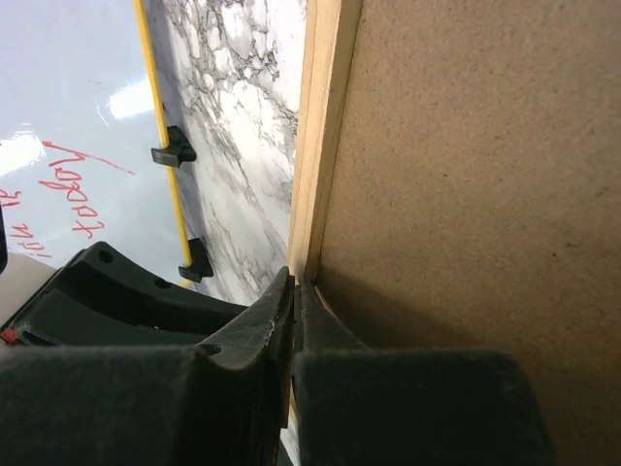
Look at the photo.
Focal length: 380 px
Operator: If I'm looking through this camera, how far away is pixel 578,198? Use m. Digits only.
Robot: 0.064
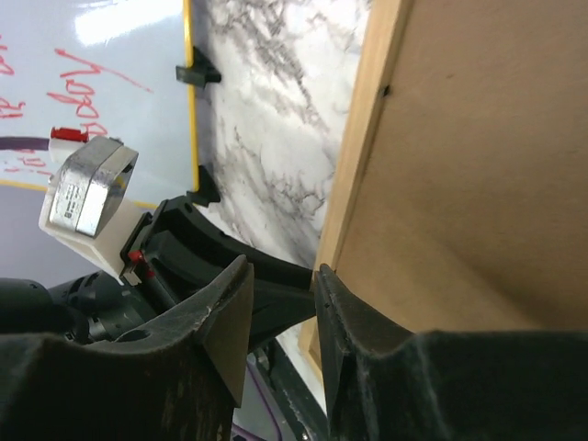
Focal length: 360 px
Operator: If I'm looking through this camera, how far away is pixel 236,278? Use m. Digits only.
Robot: 0.123
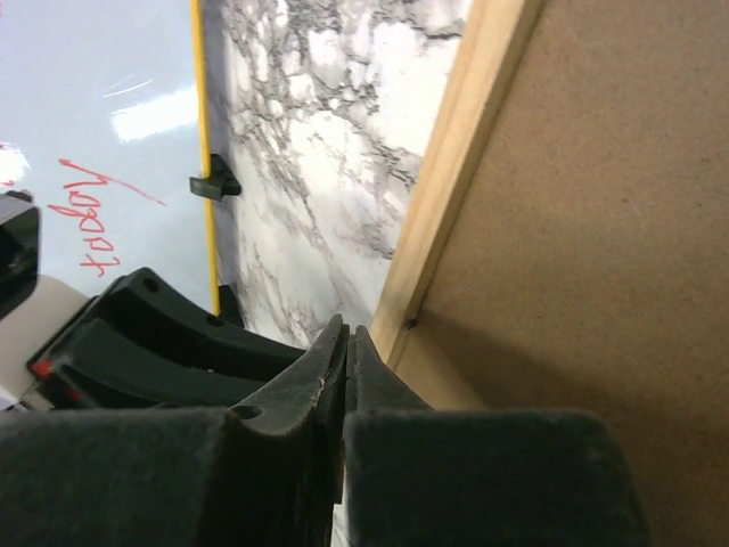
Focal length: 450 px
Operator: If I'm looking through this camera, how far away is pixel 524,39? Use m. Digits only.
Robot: 0.101
